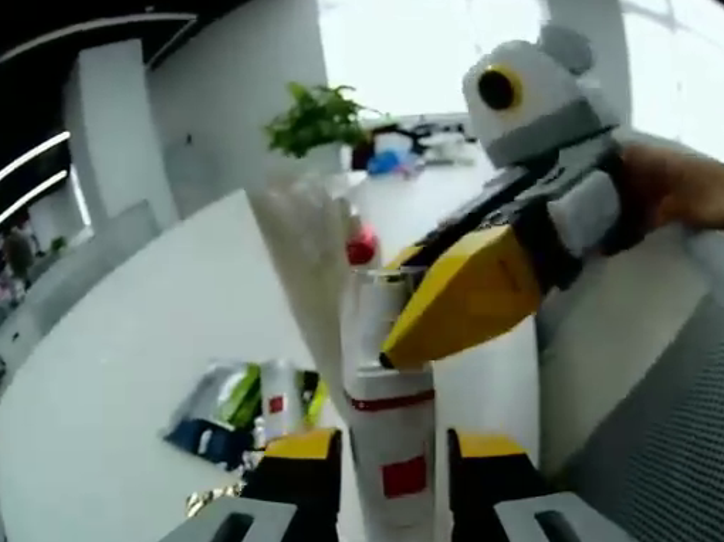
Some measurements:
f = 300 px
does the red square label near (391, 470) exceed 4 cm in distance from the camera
yep
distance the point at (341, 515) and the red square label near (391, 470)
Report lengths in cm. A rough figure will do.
12
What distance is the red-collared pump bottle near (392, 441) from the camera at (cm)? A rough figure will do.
8
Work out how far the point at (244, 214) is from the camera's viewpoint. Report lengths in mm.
837
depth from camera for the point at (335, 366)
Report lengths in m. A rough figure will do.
0.15
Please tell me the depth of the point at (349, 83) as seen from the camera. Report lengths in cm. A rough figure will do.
201
